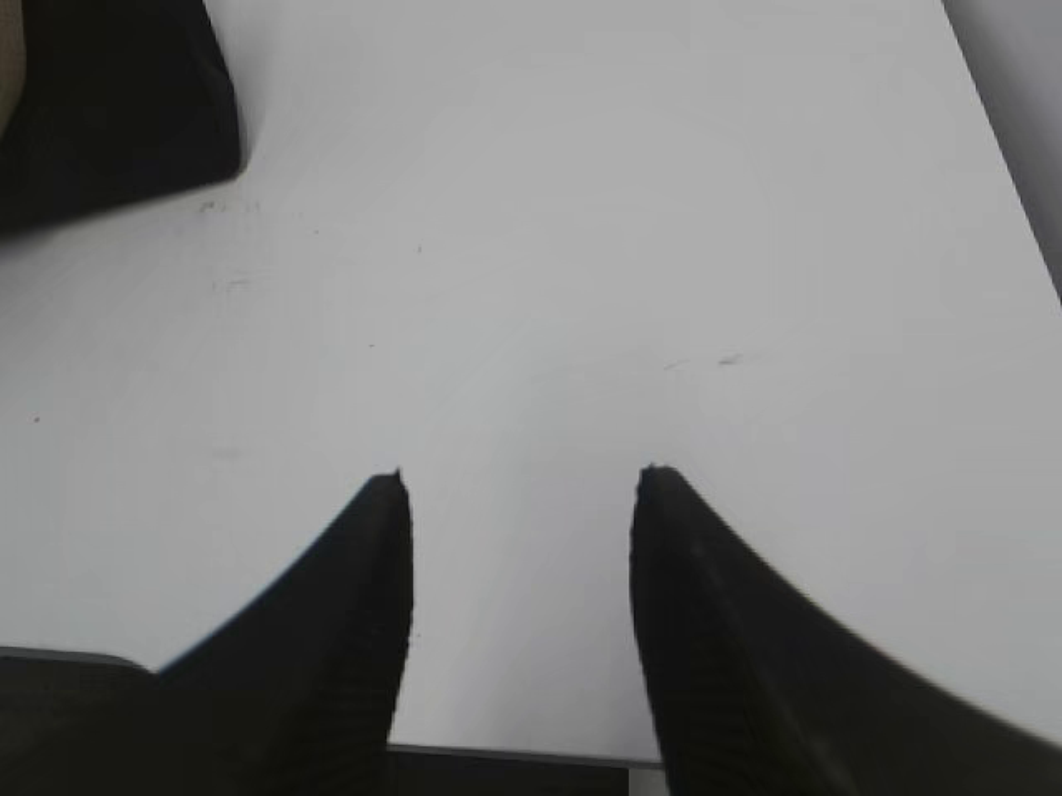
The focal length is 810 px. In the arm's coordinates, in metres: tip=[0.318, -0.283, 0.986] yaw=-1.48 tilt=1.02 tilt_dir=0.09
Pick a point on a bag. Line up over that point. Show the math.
Bag: at (116, 100)
Where the gripper would land: (515, 758)
Offset right in the picture ≈ -0.187 m
Offset up in the picture ≈ 0.280 m
Picture right, in the arm's axes = (cos(yaw), sin(yaw)) = (cos(-1.48), sin(-1.48)) = (0.091, -0.996)
Picture up, in the arm's axes = (-sin(yaw), cos(yaw)) = (0.996, 0.091)
Move = offset right × picture right + offset up × picture up = -0.187 × (0.091, -0.996) + 0.280 × (0.996, 0.091) = (0.262, 0.212) m
Goal = tip + move = (0.318, -0.283) + (0.262, 0.212) = (0.580, -0.071) m
Distance to move = √(0.262² + 0.212²) = 0.337 m
Lined up before moving (within 0.02 m)? 0.337 ≥ 0.02, so no
